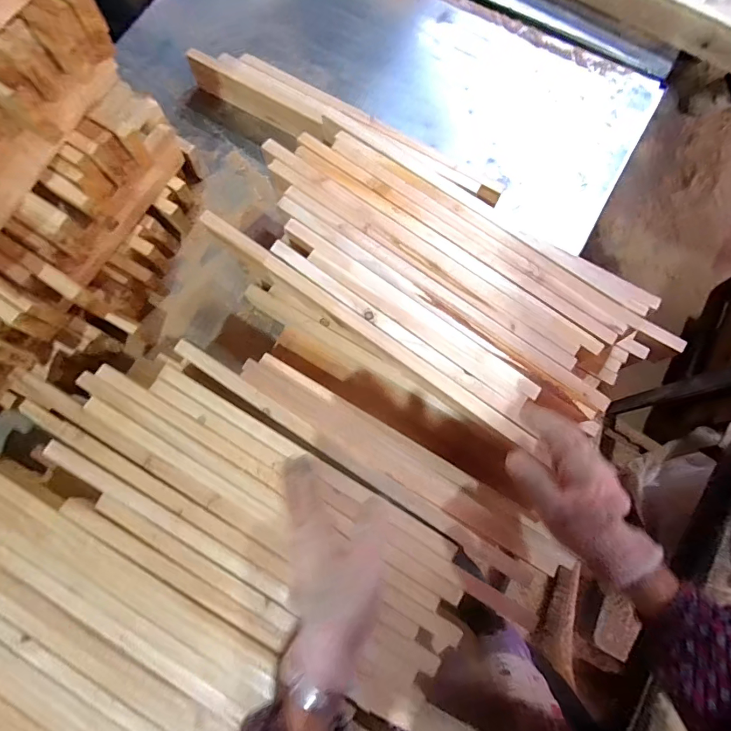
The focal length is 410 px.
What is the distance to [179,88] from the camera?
73.0 centimetres

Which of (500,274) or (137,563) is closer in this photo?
(137,563)

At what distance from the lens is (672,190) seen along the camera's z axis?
139.0cm

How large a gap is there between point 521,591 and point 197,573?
0.820m

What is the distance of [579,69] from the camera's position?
2.422 feet

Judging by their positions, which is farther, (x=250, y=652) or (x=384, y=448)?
(x=384, y=448)

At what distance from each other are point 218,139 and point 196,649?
2.462ft

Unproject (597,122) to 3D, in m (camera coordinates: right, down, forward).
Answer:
(0.405, -0.421, 0.725)

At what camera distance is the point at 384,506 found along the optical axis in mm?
460

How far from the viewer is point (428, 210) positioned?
0.555 metres

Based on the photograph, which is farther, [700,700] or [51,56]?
[51,56]

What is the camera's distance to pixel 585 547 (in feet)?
1.151

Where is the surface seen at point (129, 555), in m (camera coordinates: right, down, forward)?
(-0.261, 0.211, 0.449)

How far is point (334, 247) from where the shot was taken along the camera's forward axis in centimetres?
54.2

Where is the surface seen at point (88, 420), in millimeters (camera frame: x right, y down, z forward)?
(-333, 68, 492)

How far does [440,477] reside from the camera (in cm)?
52.4

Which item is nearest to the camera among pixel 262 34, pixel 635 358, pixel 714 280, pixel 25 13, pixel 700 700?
pixel 700 700

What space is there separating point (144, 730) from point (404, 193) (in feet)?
2.239

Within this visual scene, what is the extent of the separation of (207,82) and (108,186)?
302mm

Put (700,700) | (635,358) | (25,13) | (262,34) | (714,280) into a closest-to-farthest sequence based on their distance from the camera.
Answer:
(700,700), (25,13), (635,358), (262,34), (714,280)

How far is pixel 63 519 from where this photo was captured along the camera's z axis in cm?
46.0

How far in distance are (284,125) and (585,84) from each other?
531 millimetres

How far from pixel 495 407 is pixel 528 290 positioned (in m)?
0.160
